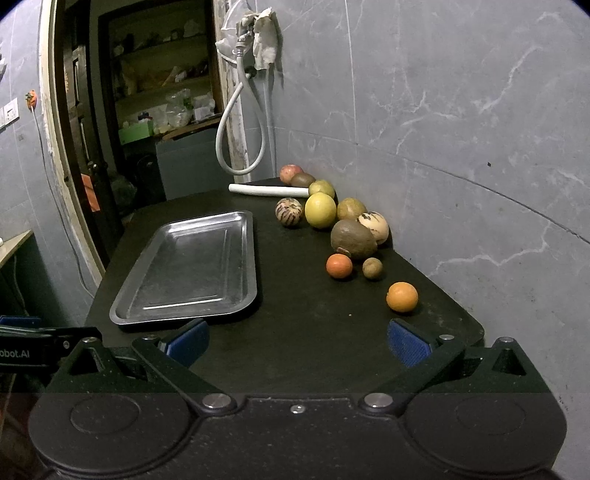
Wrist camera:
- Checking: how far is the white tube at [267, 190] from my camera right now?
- 63.4 cm
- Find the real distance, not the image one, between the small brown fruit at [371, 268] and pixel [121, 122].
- 226.5 cm
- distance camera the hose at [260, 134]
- 94.0 cm
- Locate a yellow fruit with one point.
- [320, 209]
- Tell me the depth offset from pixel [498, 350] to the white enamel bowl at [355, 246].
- This photo doesn't show any white enamel bowl.
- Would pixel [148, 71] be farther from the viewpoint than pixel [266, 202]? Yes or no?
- yes
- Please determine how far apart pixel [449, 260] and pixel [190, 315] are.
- 31.6 cm
